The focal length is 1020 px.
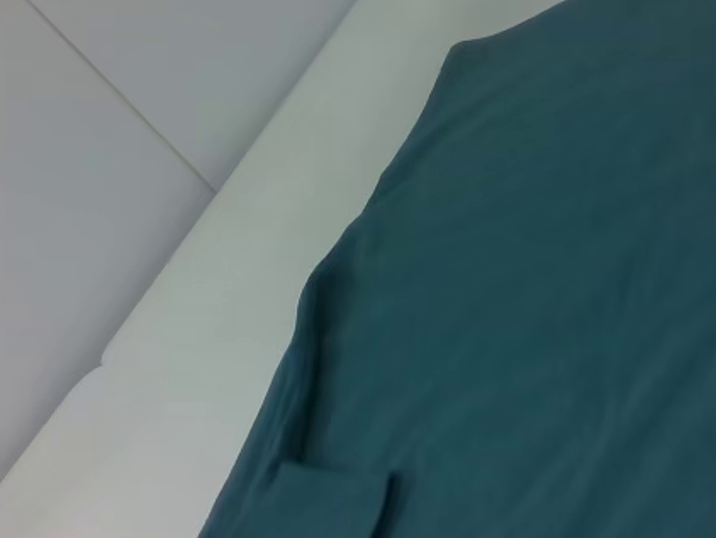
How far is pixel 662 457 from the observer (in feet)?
1.162

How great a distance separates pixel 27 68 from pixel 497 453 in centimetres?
65.1

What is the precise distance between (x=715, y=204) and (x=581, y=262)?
65 millimetres

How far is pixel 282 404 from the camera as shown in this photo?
21.27 inches

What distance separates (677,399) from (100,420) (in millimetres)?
508

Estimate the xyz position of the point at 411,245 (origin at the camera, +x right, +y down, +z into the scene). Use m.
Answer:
(0.031, -0.014, 0.602)

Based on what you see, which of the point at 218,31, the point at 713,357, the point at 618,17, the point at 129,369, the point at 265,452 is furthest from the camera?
the point at 218,31

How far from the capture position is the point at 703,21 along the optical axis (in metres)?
0.559

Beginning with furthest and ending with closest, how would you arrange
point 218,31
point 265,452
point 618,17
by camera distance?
point 218,31
point 618,17
point 265,452

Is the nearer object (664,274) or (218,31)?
(664,274)

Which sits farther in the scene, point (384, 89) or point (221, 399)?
point (384, 89)

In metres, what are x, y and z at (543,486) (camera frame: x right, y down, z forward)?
(0.068, 0.080, 0.383)

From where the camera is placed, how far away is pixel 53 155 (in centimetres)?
91.2

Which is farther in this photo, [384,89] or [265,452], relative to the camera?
[384,89]

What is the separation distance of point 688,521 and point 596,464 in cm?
5.0

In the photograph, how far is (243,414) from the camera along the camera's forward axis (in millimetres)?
613

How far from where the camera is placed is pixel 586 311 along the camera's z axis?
0.443 meters

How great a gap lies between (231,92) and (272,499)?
0.637 meters

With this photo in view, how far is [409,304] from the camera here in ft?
1.813

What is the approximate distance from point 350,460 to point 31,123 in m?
0.552

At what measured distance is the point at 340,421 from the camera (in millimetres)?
513

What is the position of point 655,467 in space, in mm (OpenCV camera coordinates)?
(100, 67, 354)

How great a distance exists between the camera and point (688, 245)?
0.429m
